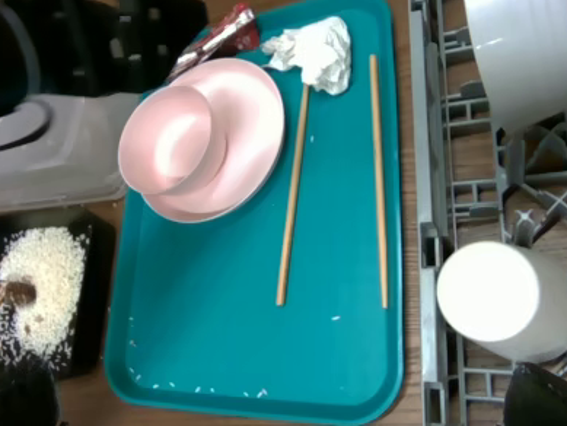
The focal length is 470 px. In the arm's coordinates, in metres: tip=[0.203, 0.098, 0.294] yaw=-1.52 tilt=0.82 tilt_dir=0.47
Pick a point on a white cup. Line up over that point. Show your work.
White cup: pixel (510, 296)
Spot straight below the gripper: (422, 369)
Error right in the image: about 0.051 m
Error up in the image: about 0.037 m
Image right, in the arm's axes = (cos(yaw), sin(yaw)) = (cos(-1.52), sin(-1.52)) = (0.051, -0.999)
Image up, in the arm's axes = (-sin(yaw), cos(yaw)) = (0.999, 0.051)
Move = error right * image right + error up * image up = 0.051 * (0.051, -0.999) + 0.037 * (0.999, 0.051) = (0.040, -0.049) m
Goal = tip + move = (0.203, 0.098) + (0.040, -0.049) = (0.243, 0.049) m
Length of the move = sqrt(0.040^2 + (-0.049)^2) = 0.063 m
Lined up before the move (within 0.02 m)? 0.063 >= 0.02, so no
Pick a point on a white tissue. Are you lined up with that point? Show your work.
White tissue: pixel (314, 47)
Spot straight below the gripper: (422, 369)
Error right in the image: about -0.085 m
Error up in the image: about 0.289 m
Image right, in the arm's axes = (cos(yaw), sin(yaw)) = (cos(-1.52), sin(-1.52)) = (0.051, -0.999)
Image up, in the arm's axes = (-sin(yaw), cos(yaw)) = (0.999, 0.051)
Move = error right * image right + error up * image up = -0.085 * (0.051, -0.999) + 0.289 * (0.999, 0.051) = (0.284, 0.100) m
Goal = tip + move = (0.203, 0.098) + (0.284, 0.100) = (0.487, 0.198) m
Length of the move = sqrt(0.284^2 + 0.100^2) = 0.301 m
Lined up (within 0.02 m)? 0.301 >= 0.02, so no
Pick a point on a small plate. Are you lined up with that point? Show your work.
Small plate: pixel (232, 82)
Spot straight below the gripper: (422, 369)
Error right in the image: about -0.184 m
Error up in the image: about 0.287 m
Image right, in the arm's axes = (cos(yaw), sin(yaw)) = (cos(-1.52), sin(-1.52)) = (0.051, -0.999)
Image up, in the arm's axes = (-sin(yaw), cos(yaw)) = (0.999, 0.051)
Move = error right * image right + error up * image up = -0.184 * (0.051, -0.999) + 0.287 * (0.999, 0.051) = (0.277, 0.198) m
Goal = tip + move = (0.203, 0.098) + (0.277, 0.198) = (0.480, 0.296) m
Length of the move = sqrt(0.277^2 + 0.198^2) = 0.340 m
Lined up (within 0.02 m)? 0.340 >= 0.02, so no
